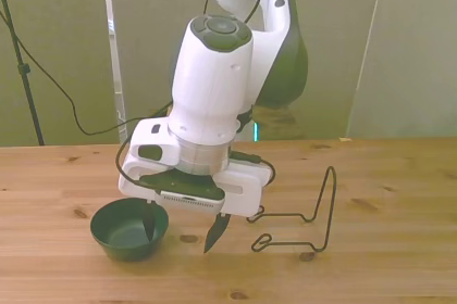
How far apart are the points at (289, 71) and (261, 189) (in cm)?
15.5
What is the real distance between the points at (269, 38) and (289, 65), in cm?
4.5
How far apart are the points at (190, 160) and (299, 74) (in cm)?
17.5
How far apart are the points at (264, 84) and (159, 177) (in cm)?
18.3
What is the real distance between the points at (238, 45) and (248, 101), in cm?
13.6
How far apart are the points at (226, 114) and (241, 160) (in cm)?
9.2
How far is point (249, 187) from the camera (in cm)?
56.7
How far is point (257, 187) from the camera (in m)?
0.566
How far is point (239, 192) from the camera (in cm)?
57.5
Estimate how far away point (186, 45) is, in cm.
46.4
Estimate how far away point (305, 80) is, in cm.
54.8
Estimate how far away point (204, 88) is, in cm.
46.6
